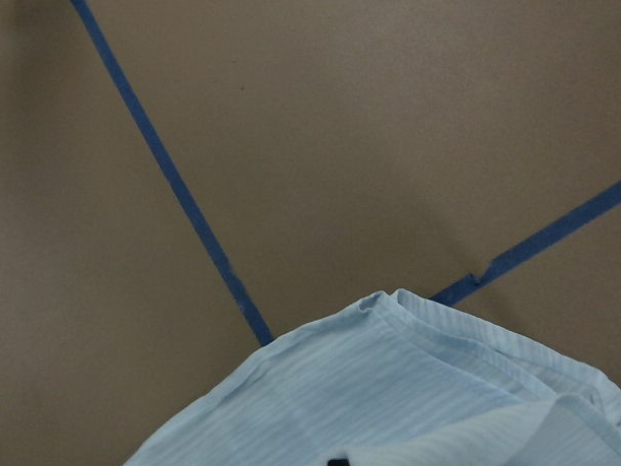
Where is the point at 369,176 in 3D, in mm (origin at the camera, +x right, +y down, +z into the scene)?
(36, -34, 284)

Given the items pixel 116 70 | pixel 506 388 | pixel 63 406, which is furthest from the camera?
pixel 116 70

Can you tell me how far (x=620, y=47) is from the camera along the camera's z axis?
25.2 cm

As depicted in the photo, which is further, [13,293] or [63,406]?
[13,293]

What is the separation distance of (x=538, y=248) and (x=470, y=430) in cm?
11.1

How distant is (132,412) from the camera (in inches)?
12.19

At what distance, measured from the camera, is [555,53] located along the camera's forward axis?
0.261 metres

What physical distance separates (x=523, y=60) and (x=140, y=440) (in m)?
0.331

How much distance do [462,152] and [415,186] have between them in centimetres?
3.2

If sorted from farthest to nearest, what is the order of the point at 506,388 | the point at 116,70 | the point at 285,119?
the point at 116,70 > the point at 285,119 > the point at 506,388

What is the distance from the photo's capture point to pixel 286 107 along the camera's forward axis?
1.003ft

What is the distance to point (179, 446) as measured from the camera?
293 mm

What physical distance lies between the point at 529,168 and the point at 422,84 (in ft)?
0.258

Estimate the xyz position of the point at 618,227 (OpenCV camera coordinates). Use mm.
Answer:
(160, -3, 243)

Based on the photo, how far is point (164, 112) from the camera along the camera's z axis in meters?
0.332

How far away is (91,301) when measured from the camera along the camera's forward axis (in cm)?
33.1

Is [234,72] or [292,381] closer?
[292,381]

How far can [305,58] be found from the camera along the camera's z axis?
0.306 m

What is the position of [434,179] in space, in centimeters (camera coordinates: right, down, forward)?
(7.2, -3.1, 27.3)

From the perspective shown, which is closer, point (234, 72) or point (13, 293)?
point (234, 72)

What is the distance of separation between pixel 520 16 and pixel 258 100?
165 millimetres

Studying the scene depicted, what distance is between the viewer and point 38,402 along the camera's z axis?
0.333 meters

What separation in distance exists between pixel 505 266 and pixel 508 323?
3.1cm
